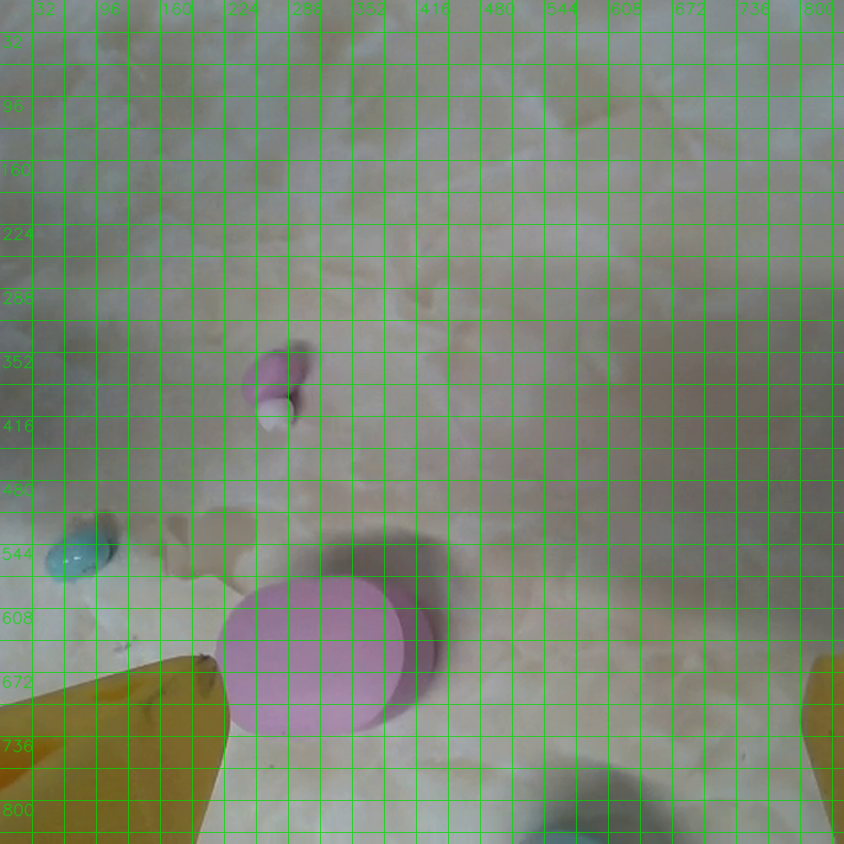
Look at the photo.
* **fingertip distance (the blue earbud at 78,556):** 20.8 centimeters
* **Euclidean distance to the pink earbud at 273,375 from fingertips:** 16.6 centimeters
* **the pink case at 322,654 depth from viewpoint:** 18.0 centimeters
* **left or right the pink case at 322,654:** Left
